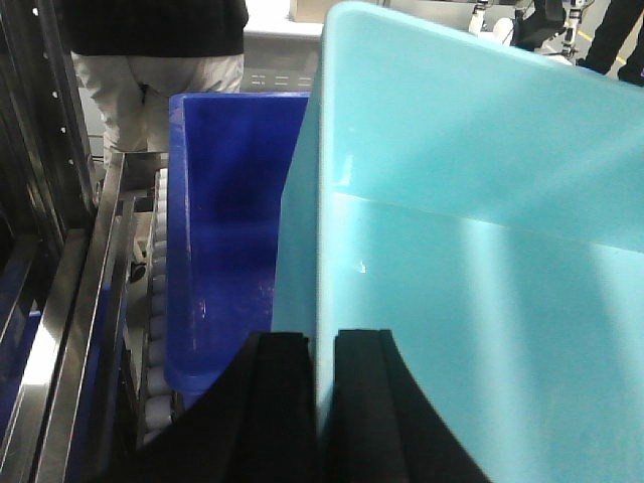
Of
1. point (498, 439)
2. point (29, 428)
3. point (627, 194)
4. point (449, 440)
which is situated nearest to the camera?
point (449, 440)

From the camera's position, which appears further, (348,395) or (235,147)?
(235,147)

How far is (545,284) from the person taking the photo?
0.266m

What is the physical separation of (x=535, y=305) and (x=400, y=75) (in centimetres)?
13.7

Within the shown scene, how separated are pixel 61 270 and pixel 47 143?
16.4 centimetres

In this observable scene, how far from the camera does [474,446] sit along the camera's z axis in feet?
0.709

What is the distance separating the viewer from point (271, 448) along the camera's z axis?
7.7 centimetres

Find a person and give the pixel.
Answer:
[156, 60]

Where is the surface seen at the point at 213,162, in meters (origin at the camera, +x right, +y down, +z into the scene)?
(-0.136, -0.080, 0.699)

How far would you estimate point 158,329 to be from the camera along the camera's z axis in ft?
1.884

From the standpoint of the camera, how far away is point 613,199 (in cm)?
26.7

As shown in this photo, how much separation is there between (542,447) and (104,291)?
53.0 cm

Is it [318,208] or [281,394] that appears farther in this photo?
[318,208]

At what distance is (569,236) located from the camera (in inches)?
11.22

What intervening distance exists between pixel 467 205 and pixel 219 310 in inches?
15.28

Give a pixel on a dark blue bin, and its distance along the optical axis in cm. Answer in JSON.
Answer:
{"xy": [226, 243], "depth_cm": 66.5}

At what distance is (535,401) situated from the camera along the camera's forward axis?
0.758 ft

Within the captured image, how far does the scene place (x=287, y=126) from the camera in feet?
2.256

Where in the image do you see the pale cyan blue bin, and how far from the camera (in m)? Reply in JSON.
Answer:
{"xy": [473, 231], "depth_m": 0.279}

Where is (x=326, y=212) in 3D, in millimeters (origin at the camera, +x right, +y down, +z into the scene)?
(4, -2, 136)
